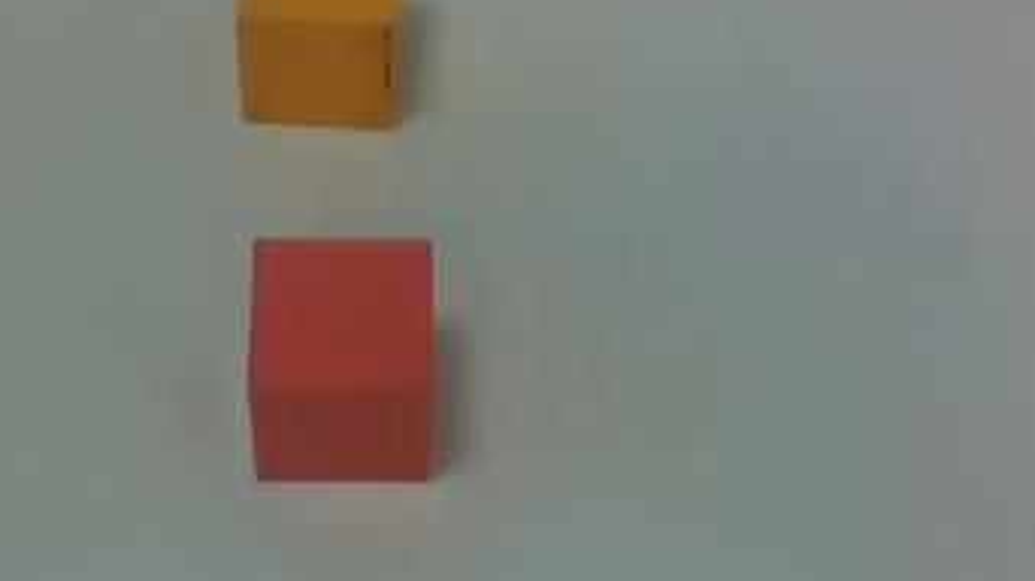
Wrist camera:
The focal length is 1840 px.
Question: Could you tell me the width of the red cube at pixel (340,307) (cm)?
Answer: 3.9

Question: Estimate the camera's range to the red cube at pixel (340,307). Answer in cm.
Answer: 39.9

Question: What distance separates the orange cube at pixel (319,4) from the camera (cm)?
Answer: 45.8

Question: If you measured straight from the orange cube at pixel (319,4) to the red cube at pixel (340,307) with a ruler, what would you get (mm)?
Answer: 97

